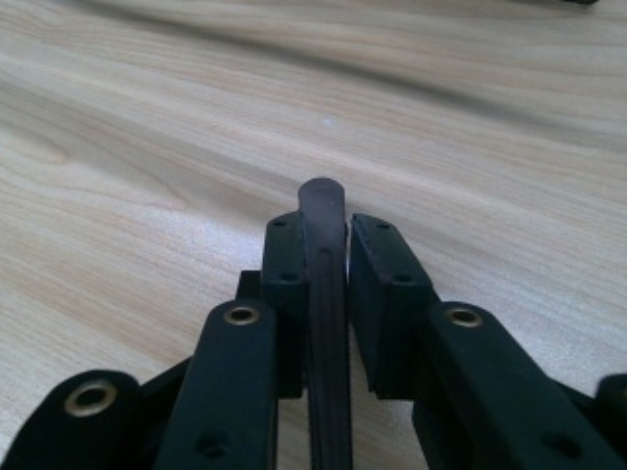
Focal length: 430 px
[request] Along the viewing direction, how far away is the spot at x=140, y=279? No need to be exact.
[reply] About 11 centimeters
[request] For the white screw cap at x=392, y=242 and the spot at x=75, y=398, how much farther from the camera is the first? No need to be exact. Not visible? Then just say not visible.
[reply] not visible
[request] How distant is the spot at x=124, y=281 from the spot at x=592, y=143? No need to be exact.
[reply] About 15 centimeters
